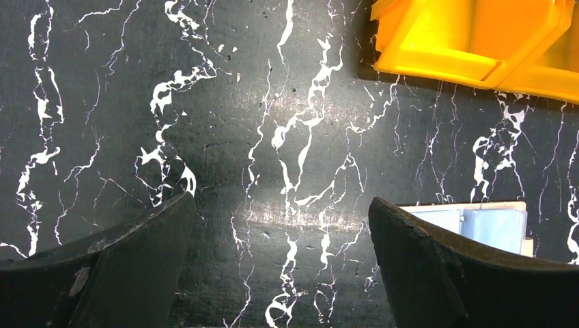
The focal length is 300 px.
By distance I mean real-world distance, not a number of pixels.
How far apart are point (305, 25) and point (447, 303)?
0.824ft

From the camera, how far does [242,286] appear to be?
0.907ft

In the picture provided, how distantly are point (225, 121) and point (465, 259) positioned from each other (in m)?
0.222

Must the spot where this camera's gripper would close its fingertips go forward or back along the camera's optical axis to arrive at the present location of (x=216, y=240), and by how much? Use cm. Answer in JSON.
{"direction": "forward", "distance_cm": 11.9}

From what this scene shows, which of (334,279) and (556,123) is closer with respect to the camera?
(334,279)

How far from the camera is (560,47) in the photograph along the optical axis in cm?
31.3

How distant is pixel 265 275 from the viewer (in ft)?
0.918

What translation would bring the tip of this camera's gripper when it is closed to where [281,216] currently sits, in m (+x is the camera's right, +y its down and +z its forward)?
(0.000, 0.029, 0.128)

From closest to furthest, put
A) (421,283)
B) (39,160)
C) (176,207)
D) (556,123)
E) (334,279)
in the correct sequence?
(421,283) < (176,207) < (39,160) < (334,279) < (556,123)

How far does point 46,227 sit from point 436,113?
14.65 inches

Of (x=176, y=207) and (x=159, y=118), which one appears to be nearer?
(x=176, y=207)

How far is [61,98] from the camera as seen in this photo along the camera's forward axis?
236 mm

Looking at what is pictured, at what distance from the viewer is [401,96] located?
0.948 feet

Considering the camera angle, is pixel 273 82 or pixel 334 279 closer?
pixel 273 82

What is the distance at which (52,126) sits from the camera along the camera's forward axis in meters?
0.236

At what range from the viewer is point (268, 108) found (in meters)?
0.267

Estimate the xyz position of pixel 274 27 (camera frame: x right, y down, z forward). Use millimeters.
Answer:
(-9, -124, 261)

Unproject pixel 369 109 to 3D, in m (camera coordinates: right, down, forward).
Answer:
(0.082, -0.055, 0.284)

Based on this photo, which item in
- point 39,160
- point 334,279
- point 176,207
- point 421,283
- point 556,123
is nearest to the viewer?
point 421,283

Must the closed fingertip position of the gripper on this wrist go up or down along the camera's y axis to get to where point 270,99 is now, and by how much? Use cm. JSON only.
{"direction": "up", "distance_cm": 7.8}

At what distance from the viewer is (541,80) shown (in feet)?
0.885

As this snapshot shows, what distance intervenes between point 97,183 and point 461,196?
13.89 inches

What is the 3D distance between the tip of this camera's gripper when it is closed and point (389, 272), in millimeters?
60

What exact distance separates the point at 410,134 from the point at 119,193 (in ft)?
0.905

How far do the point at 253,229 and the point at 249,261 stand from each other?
0.101 feet

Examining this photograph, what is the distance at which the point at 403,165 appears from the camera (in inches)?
11.65

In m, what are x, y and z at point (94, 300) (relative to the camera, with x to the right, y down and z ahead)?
(-0.047, 0.033, 0.072)
